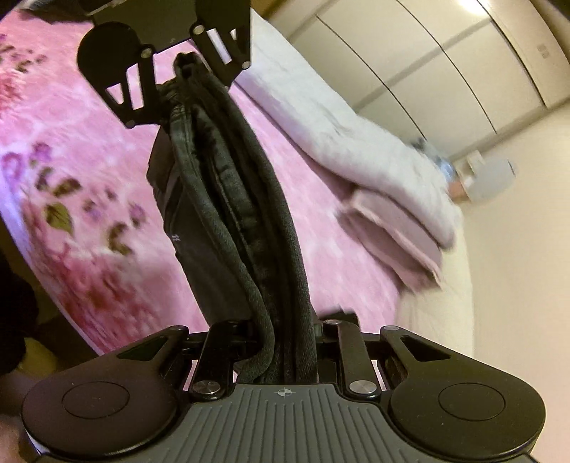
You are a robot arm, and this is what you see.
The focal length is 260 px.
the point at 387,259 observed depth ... 102cm
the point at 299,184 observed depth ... 89cm
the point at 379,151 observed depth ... 102cm
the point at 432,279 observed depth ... 95cm
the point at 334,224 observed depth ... 94cm
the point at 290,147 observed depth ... 95cm
